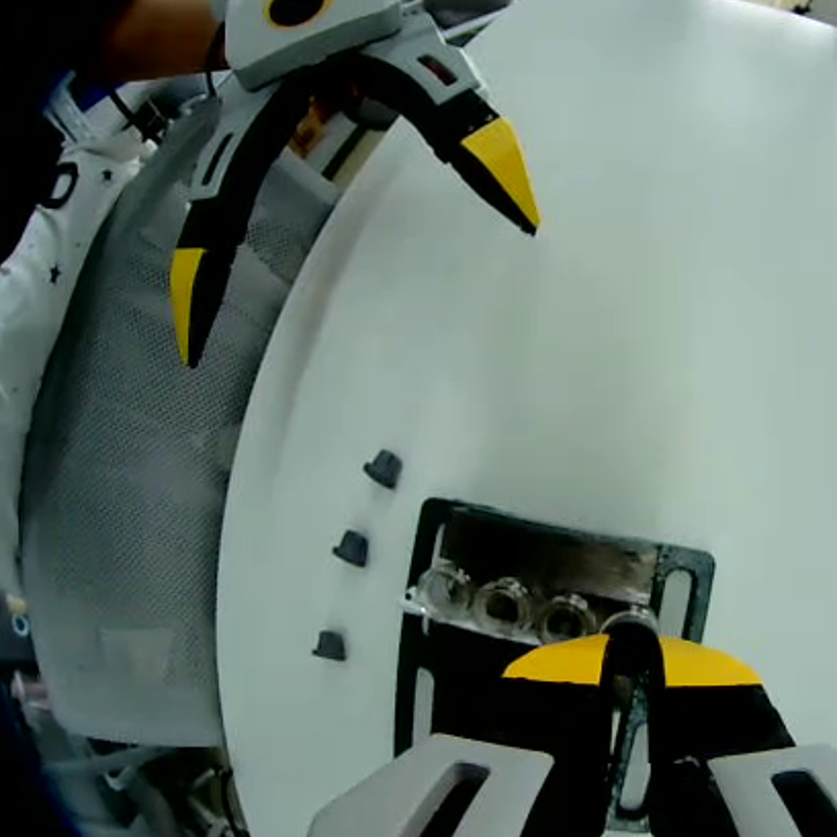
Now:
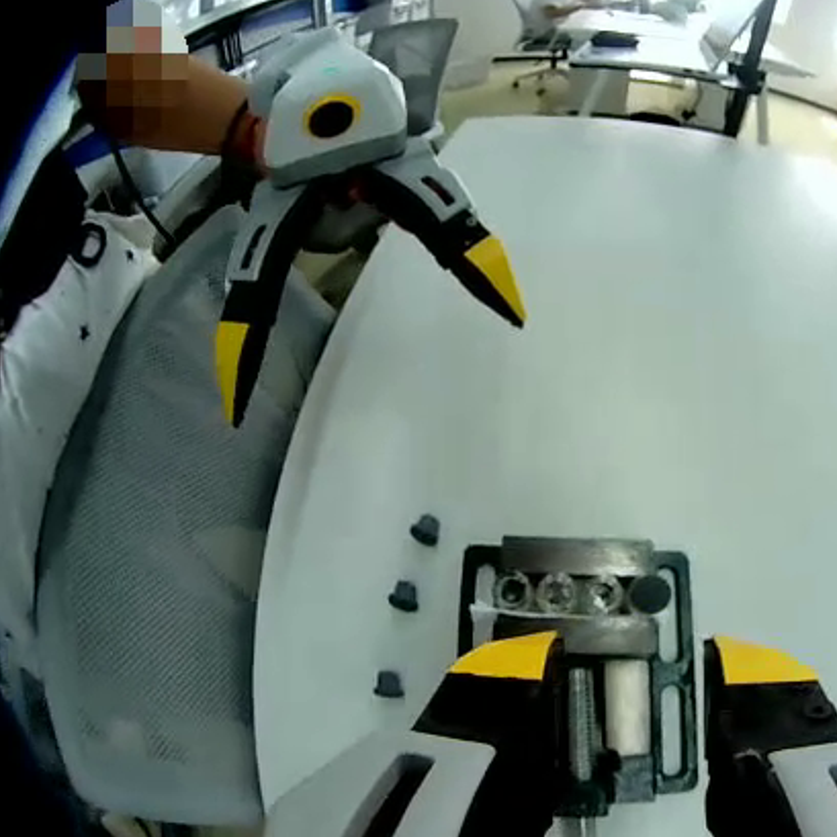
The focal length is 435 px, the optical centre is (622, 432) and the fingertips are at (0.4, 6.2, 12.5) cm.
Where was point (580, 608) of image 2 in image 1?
[533, 631]
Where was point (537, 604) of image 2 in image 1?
[473, 613]
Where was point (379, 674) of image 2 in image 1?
[321, 634]
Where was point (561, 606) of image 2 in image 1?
[504, 622]
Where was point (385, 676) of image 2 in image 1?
[326, 637]
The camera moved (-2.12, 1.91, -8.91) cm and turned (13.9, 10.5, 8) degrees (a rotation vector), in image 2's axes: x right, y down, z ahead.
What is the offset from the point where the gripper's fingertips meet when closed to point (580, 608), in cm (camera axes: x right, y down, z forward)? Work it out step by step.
Match in image 1: (533, 631)
Lens distortion: noticeable, but triangulation still works here
Without the rotation = (533, 631) rotated by (-13.9, -10.5, -8) degrees = (467, 815)
Parallax in y = 815 − 608 = 207 px
Pixels from centre = 815 − 432 = 383 px
Depth = (focal length × move down − pixels from centre × move ahead) ÷ parallax = (435 × 1.91 − 383 × (-8.91)) ÷ 207 = (830.85 − (-3412.53)) ÷ 207 = 4243.38 ÷ 207 = 20.5 cm
Right of the camera ≈ -2.1 cm
Down from the camera ≈ 8.8 cm
Offset = (right, down, depth) − fingertips = (-2.1, 8.8, 20.5) − (0.4, 6.2, 12.5) = (-2.5, 2.6, 8.0) cm
Between the fingers? no
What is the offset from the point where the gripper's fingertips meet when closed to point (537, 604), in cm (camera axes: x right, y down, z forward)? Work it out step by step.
Match in image 1: (473, 613)
Lens distortion: noticeable, but triangulation still works here
Without the rotation = (473, 613) rotated by (-13.9, -10.5, -8) degrees = (386, 811)
Parallax in y = 811 − 604 = 207 px
Pixels from centre = 811 − 432 = 379 px
Depth = (focal length × move down − pixels from centre × move ahead) ÷ parallax = (435 × 1.91 − 379 × (-8.91)) ÷ 207 = (830.85 − (-3376.89)) ÷ 207 = 4207.74 ÷ 207 = 20.3 cm
Right of the camera ≈ -4.3 cm
Down from the camera ≈ 8.6 cm
Offset = (right, down, depth) − fingertips = (-4.3, 8.6, 20.3) − (0.4, 6.2, 12.5) = (-4.7, 2.4, 7.8) cm
Between the fingers? no
